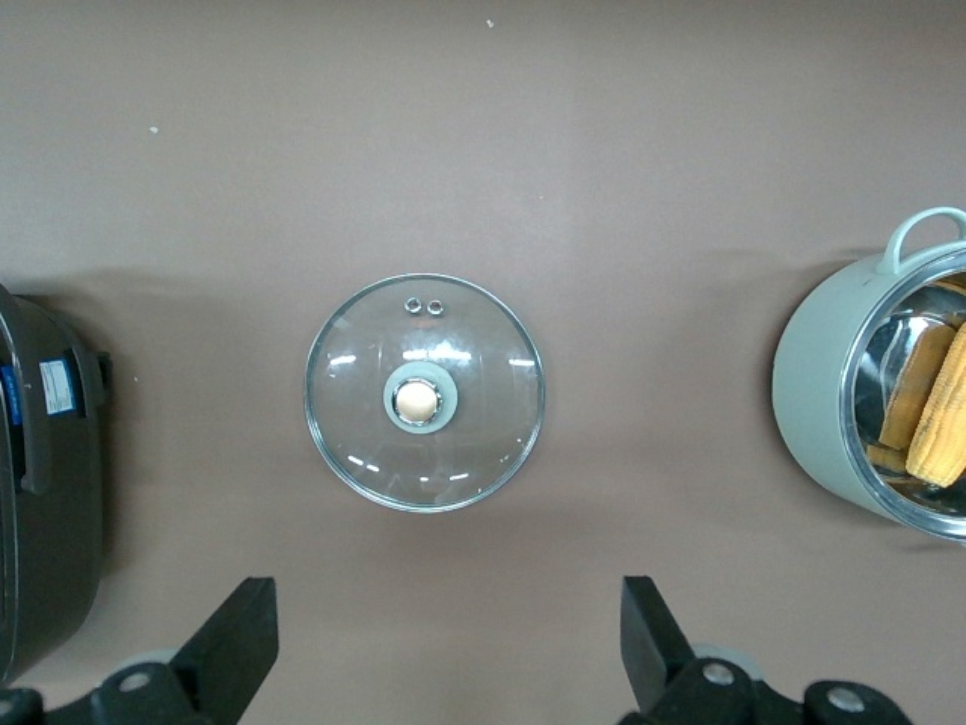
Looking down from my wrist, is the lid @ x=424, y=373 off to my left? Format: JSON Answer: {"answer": true}
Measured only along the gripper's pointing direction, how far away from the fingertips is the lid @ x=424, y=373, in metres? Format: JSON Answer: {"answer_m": 0.392}
